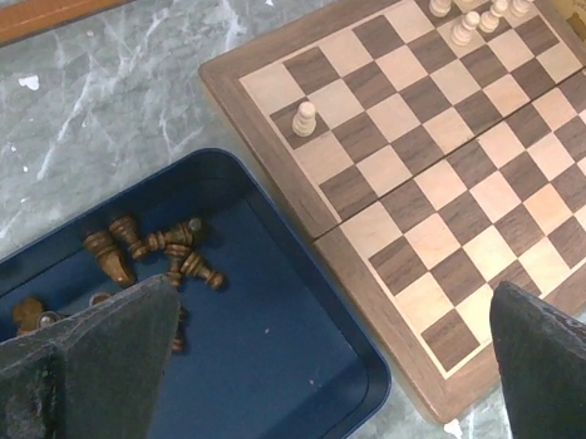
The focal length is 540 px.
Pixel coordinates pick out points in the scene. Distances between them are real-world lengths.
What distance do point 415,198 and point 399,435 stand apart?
0.159 metres

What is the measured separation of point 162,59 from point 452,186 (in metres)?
0.227

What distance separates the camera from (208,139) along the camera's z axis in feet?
1.280

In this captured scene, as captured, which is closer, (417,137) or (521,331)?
(521,331)

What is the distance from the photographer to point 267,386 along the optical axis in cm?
34.6

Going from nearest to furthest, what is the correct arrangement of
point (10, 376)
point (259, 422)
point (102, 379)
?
point (10, 376)
point (102, 379)
point (259, 422)

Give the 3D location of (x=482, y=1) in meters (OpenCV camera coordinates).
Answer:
(0.154, -0.177, 0.426)

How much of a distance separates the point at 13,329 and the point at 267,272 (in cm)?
15.3

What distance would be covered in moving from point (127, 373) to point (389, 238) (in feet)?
0.852

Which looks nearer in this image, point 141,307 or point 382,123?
point 141,307

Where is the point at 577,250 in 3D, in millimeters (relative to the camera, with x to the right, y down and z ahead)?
(209, 23, 376)

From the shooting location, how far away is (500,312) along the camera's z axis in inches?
5.21

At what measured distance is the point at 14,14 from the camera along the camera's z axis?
0.377m

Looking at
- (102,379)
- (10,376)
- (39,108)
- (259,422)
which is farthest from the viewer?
(39,108)

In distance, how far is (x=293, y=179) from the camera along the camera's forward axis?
0.363m

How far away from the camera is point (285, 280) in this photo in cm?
36.4

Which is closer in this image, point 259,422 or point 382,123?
point 259,422

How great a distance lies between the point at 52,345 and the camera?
0.098 m

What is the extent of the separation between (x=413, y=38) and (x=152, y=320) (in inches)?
13.42

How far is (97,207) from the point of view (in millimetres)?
310

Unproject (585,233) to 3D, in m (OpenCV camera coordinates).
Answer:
(0.218, 0.011, 0.381)

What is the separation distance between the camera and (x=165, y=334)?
0.144 metres
